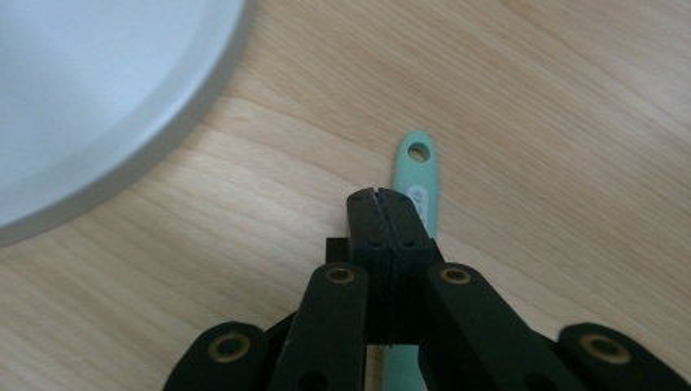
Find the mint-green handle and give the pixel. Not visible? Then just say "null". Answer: column 416, row 184
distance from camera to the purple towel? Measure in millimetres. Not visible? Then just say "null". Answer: null
